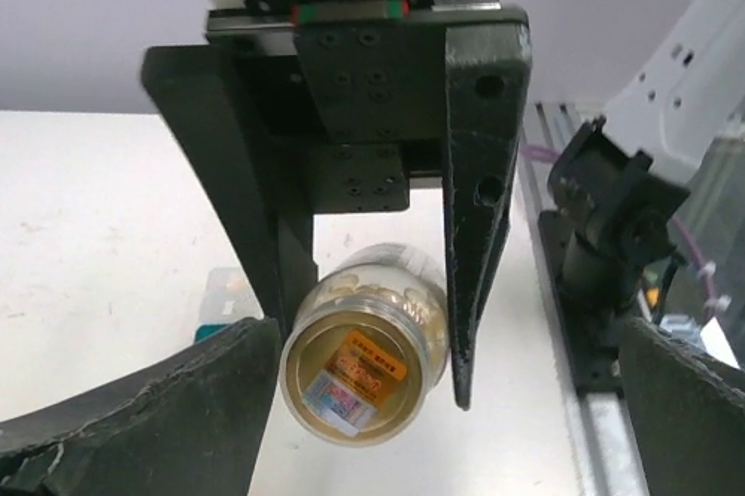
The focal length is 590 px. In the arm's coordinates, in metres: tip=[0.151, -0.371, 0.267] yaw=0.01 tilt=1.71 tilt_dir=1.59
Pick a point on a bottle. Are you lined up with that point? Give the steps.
Bottle: pixel (364, 358)
Where the gripper would land if it went straight down: (444, 362)
Gap right in the image ≈ -0.021 m
Gap up in the image ≈ -0.001 m
Image right, in the arm's axes = (cos(yaw), sin(yaw)) = (cos(0.01), sin(0.01)) = (1.000, 0.010)
Image up, in the arm's axes = (-sin(yaw), cos(yaw)) = (-0.010, 1.000)
Move = gap right × image right + gap up × image up = -0.021 × (1.000, 0.010) + (-0.001) × (-0.010, 1.000) = (-0.021, -0.001) m
Goal = tip + move = (0.151, -0.371) + (-0.021, -0.001) = (0.130, -0.372) m
Length of the move = √((-0.021)² + (-0.001)²) = 0.021 m
Lined up (within 0.02 m)? 0.021 ≥ 0.02, so no
